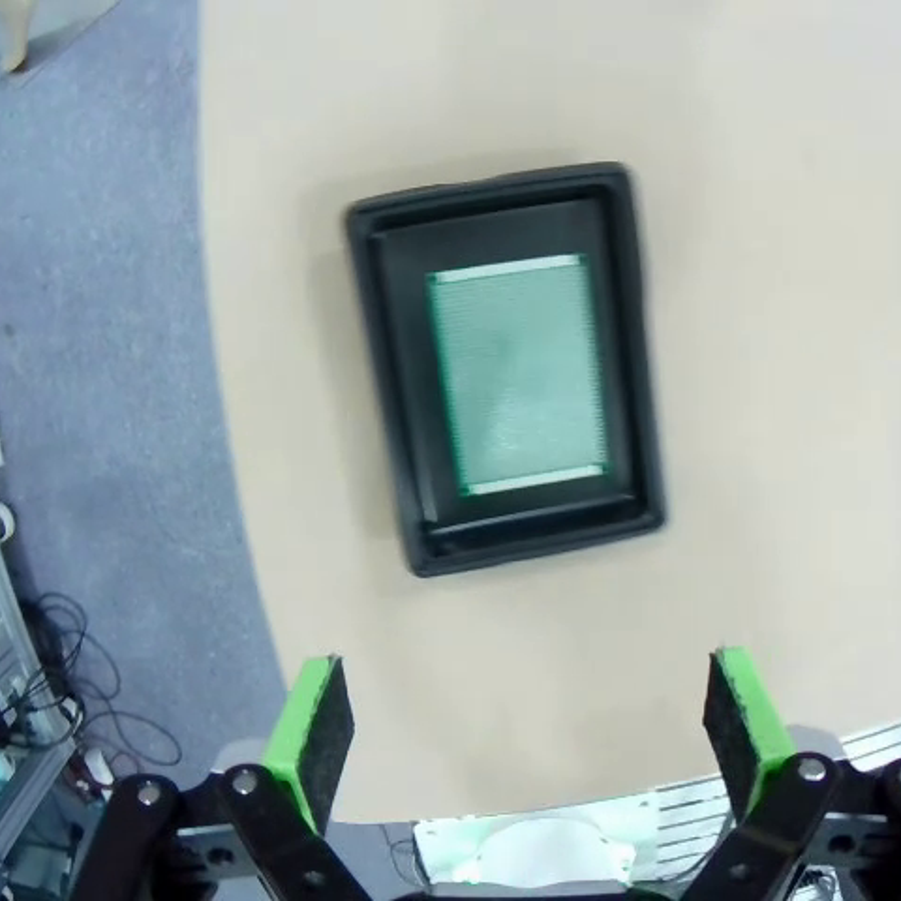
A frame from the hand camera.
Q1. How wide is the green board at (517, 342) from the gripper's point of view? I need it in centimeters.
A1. 8.2

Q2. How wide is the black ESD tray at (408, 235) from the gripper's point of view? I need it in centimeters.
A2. 13.1

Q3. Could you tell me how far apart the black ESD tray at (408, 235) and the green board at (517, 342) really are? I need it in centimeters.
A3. 7.8

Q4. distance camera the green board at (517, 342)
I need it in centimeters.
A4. 34.4

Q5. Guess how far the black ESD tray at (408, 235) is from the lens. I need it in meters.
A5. 0.322

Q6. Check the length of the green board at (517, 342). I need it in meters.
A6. 0.117

